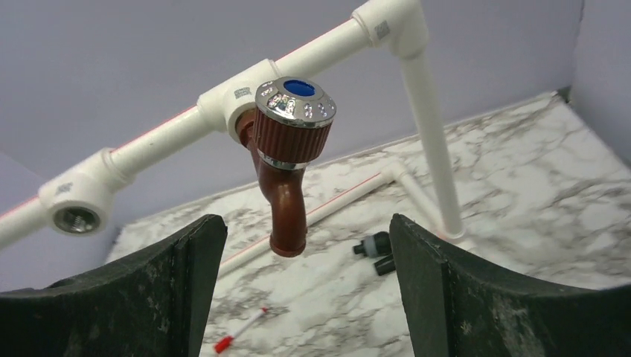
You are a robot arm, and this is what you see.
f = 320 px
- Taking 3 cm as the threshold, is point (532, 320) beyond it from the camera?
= Yes.
